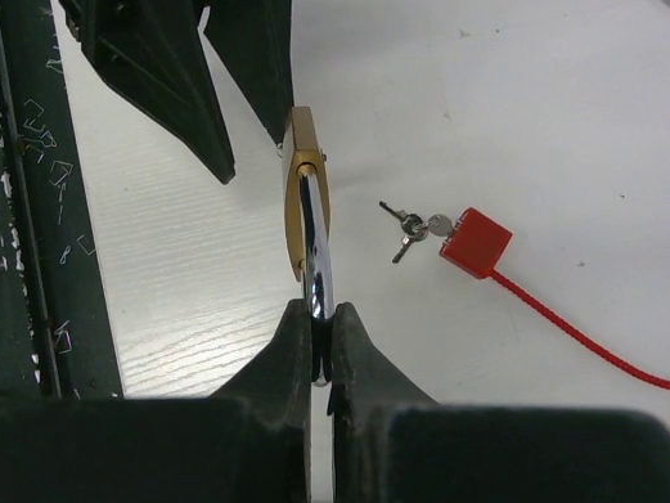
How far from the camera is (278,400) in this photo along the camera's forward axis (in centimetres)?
7.8

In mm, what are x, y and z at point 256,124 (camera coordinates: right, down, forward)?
(-51, -82, 324)

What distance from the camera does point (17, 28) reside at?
0.342m

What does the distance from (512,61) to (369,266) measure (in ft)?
0.571

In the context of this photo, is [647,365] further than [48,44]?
No

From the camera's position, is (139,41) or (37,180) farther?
(37,180)

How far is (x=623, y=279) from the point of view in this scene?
0.322 meters

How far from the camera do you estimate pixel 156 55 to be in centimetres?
21.2

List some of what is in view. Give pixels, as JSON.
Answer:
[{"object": "red cable lock", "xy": [475, 242]}]

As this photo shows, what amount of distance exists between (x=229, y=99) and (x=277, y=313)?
142 mm

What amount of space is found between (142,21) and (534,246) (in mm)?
255

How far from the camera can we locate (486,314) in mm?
313

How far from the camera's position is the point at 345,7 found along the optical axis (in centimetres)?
34.2

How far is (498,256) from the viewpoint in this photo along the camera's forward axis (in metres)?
0.301

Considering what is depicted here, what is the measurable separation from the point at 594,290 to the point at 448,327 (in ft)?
0.323

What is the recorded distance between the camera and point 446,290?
12.35 inches

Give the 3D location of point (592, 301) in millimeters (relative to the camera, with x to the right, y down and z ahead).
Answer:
(162, 32, 318)

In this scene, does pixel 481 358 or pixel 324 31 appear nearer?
pixel 481 358
